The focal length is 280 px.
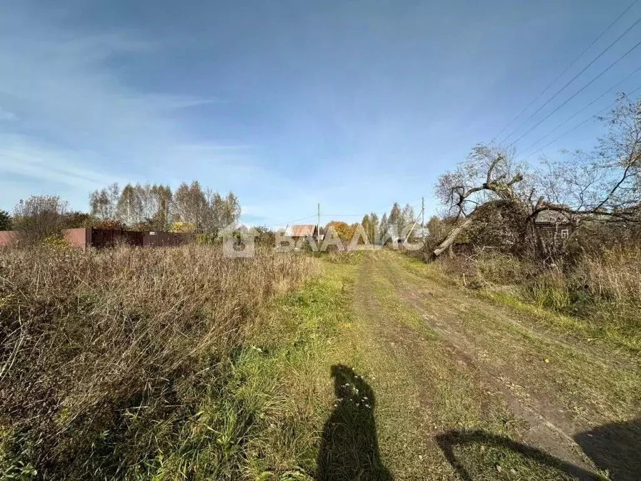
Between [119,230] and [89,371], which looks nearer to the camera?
[89,371]

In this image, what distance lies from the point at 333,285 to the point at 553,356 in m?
6.22

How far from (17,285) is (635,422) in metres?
6.42

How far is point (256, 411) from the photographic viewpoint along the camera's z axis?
108 inches

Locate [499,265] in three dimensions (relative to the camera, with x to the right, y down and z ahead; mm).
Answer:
(6120, 844, 9438)

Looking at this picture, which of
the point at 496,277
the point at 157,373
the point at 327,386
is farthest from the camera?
the point at 496,277

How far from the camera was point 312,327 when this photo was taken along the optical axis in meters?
5.24

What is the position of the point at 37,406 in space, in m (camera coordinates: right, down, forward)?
(-2.02, 1.18, 1.97)

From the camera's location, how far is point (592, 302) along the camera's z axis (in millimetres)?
5914

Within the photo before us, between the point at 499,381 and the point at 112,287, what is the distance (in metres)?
5.18

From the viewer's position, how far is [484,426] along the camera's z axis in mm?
2637

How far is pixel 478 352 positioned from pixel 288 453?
3404 mm

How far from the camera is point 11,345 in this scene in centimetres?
227

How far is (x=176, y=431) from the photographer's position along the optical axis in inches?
94.3

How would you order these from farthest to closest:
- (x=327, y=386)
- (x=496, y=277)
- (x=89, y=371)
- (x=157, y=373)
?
(x=496, y=277), (x=327, y=386), (x=157, y=373), (x=89, y=371)

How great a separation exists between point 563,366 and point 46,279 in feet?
22.2

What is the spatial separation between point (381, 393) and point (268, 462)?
1572 millimetres

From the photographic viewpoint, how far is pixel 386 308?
7.10 m

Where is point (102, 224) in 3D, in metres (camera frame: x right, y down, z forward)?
(-15.80, -1.16, 20.09)

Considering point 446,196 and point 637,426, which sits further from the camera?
point 446,196

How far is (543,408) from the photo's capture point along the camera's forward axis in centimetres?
293

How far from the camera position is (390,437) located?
255cm

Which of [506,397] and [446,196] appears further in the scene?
[446,196]
